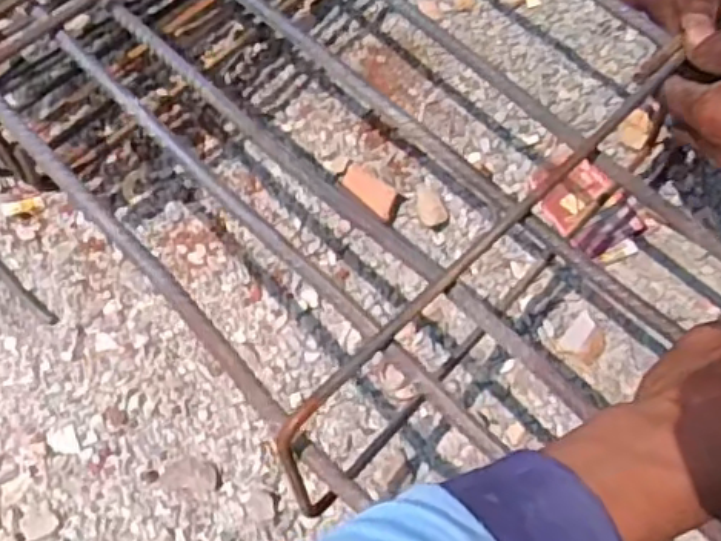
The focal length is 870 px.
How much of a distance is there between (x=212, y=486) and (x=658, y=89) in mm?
384

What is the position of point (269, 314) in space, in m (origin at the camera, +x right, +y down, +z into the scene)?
(-0.066, 0.031, 0.640)

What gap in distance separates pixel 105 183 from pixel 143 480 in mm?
234

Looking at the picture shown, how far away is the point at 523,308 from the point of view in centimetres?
61.4

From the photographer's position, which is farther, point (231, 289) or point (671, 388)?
point (231, 289)

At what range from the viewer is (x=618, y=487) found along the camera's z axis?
1.039ft

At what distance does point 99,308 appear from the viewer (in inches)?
25.85

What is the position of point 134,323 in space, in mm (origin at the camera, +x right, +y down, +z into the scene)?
(-167, 38, 650)

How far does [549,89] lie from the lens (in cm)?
69.2

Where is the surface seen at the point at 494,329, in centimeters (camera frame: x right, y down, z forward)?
(6.5, 2.8, 42.4)

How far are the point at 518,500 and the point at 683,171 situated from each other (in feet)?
1.317

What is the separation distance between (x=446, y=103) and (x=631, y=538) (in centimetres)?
44.3

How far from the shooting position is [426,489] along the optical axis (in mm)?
322

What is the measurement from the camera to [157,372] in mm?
636

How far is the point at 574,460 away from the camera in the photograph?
0.331 m

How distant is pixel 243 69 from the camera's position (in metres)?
0.723

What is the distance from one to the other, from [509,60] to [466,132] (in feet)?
0.259

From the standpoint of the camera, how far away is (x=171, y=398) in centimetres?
63.0

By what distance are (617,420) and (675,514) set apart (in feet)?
0.130
